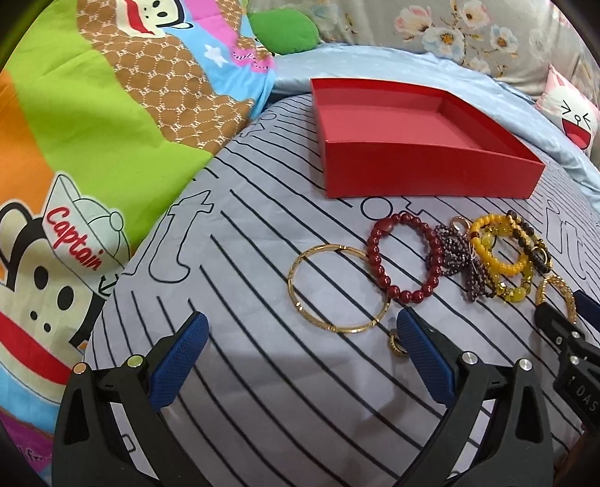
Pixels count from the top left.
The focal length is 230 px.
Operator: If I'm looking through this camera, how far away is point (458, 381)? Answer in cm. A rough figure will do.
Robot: Point (458, 381) sits about 5 cm away.
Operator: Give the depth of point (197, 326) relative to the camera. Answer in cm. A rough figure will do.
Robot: 10 cm.
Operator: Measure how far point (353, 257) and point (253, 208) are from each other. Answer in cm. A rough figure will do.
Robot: Roughly 9 cm in a straight line.
